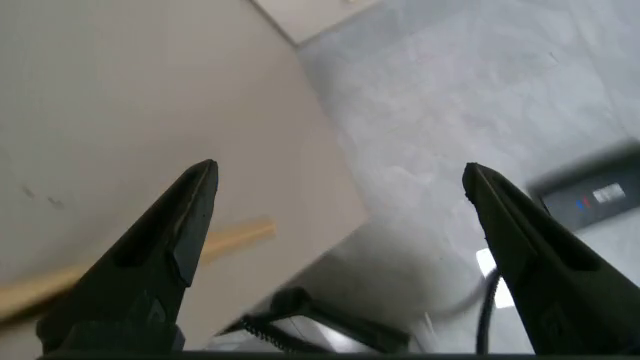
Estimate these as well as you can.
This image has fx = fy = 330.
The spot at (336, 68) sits 77.4 cm from the camera.
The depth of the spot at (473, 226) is 70.7 cm.
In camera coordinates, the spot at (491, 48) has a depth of 68.0 cm.
